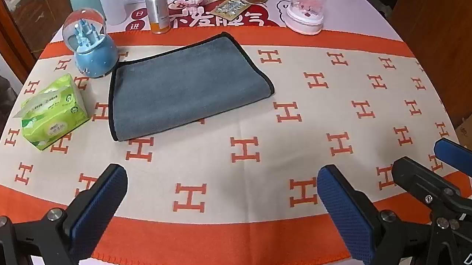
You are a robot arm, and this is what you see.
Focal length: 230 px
1. With pixel x increasing to the right, is the green tissue pack's x-coordinate minus the image centre's x positive or negative?
negative
2. Suppose the gripper picks items starting from the bottom of the frame and working up. Which of the blue snow globe or the green tissue pack does it pick first?
the green tissue pack
3. In a camera frame with z pointing forward, is the z-offset from the green tissue pack to the pink dome negative or positive?
positive
4. If the photo were a map with north at the top, would the blue snow globe be north of the pink dome?
no
5. Which side of the blue snow globe, right or left as the camera sees it, would you poke so that it slides closer to the pink dome?
left
6. If a torch held at the camera lights two identical objects, which ends up lit more weakly, the green tissue pack or the pink dome?
the pink dome
